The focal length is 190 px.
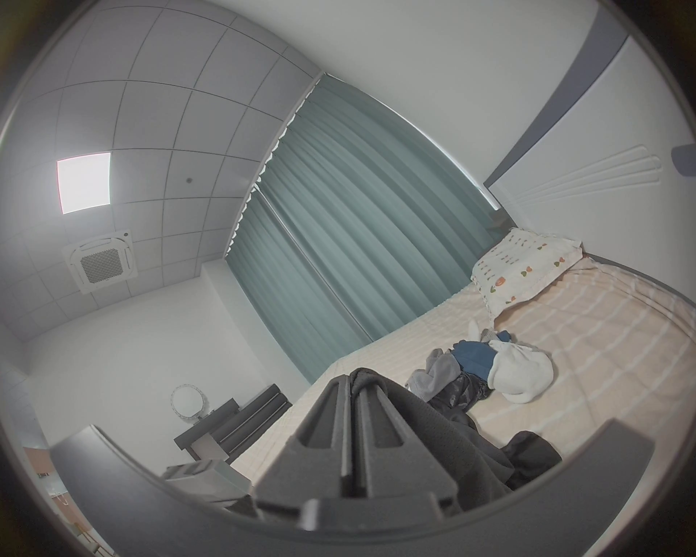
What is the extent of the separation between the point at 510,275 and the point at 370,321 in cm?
154.2

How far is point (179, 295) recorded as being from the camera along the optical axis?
2.52m

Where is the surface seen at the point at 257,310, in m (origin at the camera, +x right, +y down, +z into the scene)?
(-1.508, 0.514, 2.948)

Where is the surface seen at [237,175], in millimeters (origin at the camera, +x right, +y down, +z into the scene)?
(-1408, -1332, 1997)

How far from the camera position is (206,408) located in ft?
6.22

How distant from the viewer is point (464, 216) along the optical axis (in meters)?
1.33

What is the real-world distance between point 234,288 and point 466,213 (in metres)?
3.40

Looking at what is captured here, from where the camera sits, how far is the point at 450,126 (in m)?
0.74

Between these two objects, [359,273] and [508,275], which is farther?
[359,273]

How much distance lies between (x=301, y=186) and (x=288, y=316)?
5.713 ft

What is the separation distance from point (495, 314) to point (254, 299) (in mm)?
3141

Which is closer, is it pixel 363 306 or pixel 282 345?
pixel 363 306

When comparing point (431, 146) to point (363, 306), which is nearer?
point (431, 146)

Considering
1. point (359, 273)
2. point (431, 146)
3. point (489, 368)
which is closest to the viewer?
point (489, 368)

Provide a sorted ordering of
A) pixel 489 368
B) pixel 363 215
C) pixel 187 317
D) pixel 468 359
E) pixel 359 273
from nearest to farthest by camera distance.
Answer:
pixel 489 368, pixel 468 359, pixel 363 215, pixel 359 273, pixel 187 317

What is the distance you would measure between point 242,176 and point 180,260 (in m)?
1.64

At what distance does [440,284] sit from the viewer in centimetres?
156.0

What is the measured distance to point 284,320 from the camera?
268.2 centimetres

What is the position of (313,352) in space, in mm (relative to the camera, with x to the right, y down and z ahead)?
(-482, 1050, 2576)

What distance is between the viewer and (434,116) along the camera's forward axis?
78.6 centimetres

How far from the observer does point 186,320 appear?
94.09 inches

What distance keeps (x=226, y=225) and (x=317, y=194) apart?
5.652 ft

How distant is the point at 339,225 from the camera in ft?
6.14
